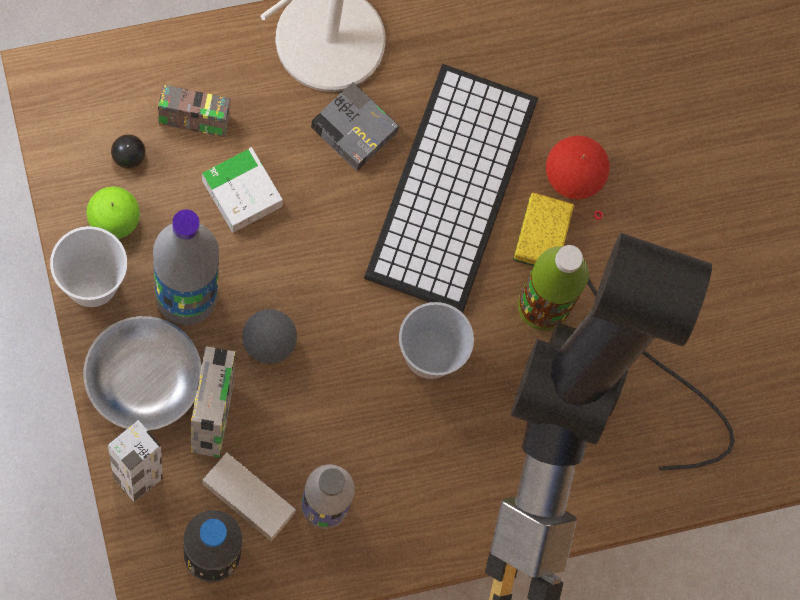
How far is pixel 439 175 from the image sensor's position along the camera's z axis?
2.943m

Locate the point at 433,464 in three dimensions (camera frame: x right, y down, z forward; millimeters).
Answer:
(41, 200, 2859)

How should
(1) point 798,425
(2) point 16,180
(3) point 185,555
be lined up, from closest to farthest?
(3) point 185,555 → (1) point 798,425 → (2) point 16,180

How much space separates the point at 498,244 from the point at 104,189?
1.621ft

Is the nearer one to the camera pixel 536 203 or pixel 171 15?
pixel 536 203

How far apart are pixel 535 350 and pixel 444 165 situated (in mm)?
561

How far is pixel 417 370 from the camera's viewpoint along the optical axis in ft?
9.254

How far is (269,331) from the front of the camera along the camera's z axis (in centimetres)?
281.7

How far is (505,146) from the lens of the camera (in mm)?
2958

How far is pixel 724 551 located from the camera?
3.525m

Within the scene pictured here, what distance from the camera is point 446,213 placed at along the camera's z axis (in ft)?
9.605

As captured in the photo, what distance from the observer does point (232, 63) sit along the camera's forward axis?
9.759 feet

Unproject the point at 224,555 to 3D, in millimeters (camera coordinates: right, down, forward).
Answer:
(-201, 292, 2684)

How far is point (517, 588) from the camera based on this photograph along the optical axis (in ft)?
11.428

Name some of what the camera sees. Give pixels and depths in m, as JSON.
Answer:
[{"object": "ball", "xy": [269, 336], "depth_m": 2.816}, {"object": "keyboard", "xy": [451, 188], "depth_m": 2.940}]

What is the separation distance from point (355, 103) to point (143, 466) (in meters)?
0.568

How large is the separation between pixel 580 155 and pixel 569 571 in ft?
2.731

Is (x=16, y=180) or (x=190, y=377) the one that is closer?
(x=190, y=377)
